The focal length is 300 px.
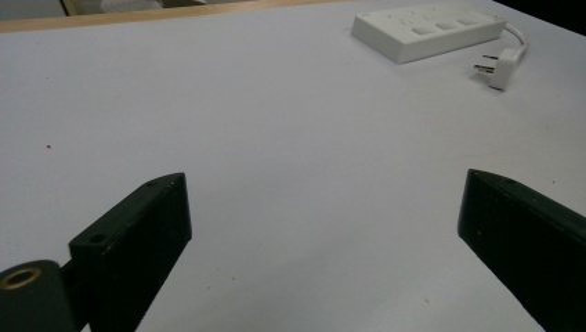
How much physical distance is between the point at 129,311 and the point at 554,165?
304mm

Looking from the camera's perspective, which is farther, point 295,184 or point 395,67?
point 395,67

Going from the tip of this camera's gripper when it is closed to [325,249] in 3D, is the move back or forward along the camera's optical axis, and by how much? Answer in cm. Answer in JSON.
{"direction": "forward", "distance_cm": 5.7}

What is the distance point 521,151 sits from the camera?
0.818ft

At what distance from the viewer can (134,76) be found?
10.92 inches

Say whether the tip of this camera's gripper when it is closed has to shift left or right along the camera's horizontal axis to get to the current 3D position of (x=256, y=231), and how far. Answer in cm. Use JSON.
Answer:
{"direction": "left", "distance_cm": 3.1}

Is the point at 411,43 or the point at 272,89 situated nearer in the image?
the point at 272,89

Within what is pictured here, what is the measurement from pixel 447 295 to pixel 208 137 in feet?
0.61

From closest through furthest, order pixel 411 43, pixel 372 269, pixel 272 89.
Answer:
pixel 372 269 → pixel 272 89 → pixel 411 43

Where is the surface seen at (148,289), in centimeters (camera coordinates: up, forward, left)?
(-3.0, 7.3, 3.6)

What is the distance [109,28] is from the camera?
343 mm

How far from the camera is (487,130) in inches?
10.48

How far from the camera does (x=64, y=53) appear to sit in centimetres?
29.5

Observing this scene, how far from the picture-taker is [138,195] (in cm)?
7.9

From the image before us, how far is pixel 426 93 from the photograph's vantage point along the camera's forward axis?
0.990 ft

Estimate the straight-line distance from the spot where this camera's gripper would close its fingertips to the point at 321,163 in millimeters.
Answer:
106

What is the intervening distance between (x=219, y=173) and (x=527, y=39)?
1.509ft

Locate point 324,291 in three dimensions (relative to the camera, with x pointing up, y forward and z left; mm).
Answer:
(-64, 154, -16)

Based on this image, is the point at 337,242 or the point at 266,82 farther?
the point at 266,82

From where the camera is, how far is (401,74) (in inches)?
12.86

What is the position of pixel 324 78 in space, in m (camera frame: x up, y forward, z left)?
(0.089, 0.305, -0.031)

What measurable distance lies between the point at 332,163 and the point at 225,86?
0.13 meters

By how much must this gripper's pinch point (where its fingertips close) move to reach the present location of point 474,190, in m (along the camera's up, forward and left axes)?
(0.000, -0.026, -0.044)

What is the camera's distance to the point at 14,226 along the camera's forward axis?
0.539 ft

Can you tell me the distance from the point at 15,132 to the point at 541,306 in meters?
0.30

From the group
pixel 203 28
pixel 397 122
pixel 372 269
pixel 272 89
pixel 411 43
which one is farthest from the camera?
pixel 203 28

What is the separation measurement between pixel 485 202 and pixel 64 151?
0.25 metres
